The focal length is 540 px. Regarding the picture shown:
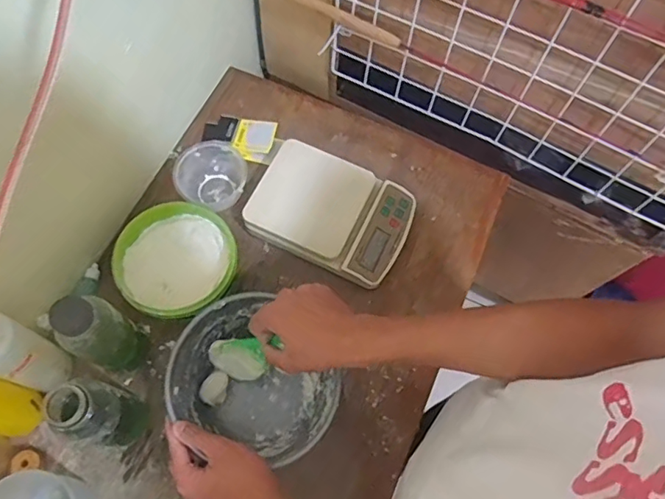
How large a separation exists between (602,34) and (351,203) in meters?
0.38

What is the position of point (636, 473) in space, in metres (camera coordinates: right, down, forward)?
(0.152, 0.112, 0.268)

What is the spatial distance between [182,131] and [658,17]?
2.137ft

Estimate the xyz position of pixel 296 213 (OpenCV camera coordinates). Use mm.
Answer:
(-51, -51, 771)

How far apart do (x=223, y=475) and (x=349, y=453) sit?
0.19 meters

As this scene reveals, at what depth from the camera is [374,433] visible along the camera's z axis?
2.280 ft

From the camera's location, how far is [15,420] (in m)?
0.66

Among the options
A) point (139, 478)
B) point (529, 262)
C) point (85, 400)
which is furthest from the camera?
point (529, 262)

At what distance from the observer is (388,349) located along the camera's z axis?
50.0 cm

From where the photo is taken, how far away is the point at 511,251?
3.862 ft

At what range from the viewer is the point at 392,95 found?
87.8cm

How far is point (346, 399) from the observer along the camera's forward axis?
705 mm

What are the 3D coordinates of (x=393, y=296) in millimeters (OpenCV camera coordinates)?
(86, 66, 761)

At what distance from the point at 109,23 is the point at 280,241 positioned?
347 mm

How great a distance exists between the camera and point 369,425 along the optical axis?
0.70 metres

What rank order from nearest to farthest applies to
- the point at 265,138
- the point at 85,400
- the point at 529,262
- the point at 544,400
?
the point at 544,400, the point at 85,400, the point at 265,138, the point at 529,262

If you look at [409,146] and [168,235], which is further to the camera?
[409,146]

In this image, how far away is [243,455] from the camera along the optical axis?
1.854 ft

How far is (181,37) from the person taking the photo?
0.78m

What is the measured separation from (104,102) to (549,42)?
0.57 m

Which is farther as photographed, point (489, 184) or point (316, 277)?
point (489, 184)

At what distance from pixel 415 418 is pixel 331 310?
259mm
